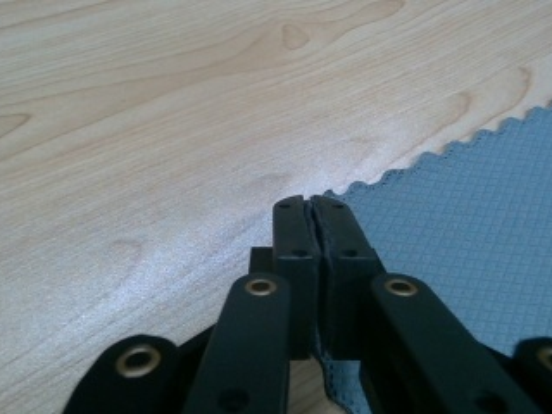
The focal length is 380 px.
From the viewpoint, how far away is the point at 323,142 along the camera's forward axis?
0.437 ft

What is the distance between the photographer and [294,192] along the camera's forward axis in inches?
4.85

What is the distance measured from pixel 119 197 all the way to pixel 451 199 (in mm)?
100

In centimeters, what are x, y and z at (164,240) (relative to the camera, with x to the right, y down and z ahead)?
(-3.4, 1.0, 11.2)

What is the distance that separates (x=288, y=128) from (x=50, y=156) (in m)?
0.081

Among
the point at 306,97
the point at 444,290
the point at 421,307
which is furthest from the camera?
the point at 306,97

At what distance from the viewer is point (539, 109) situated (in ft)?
0.486

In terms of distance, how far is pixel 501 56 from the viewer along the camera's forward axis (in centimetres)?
16.1

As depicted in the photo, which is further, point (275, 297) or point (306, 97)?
point (306, 97)

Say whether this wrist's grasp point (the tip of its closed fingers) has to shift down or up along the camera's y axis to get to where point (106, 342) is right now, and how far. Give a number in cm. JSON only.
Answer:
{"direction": "down", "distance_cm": 2.8}

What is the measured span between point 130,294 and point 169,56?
0.310ft

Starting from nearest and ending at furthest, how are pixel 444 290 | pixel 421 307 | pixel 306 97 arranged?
pixel 421 307, pixel 444 290, pixel 306 97

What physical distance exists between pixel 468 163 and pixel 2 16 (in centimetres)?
19.1

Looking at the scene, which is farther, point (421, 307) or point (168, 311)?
point (168, 311)

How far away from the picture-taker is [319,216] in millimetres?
93

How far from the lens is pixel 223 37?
0.154m

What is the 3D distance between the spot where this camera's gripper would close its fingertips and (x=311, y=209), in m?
0.016

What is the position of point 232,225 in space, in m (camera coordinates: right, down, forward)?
(-0.014, 0.006, 0.116)

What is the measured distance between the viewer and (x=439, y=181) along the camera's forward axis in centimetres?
11.2

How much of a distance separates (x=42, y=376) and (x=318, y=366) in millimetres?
70

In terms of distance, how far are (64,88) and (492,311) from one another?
15.4 centimetres

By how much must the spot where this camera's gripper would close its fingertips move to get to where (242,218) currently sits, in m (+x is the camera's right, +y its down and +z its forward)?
(-0.019, -0.004, 0.004)

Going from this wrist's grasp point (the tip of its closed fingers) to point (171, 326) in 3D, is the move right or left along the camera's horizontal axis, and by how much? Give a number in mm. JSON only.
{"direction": "left", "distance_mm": 36}

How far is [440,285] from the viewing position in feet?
0.306

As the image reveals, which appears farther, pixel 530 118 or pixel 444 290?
pixel 530 118

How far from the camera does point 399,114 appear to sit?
142 mm

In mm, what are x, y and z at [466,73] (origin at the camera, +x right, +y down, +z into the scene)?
(79, -55, 155)
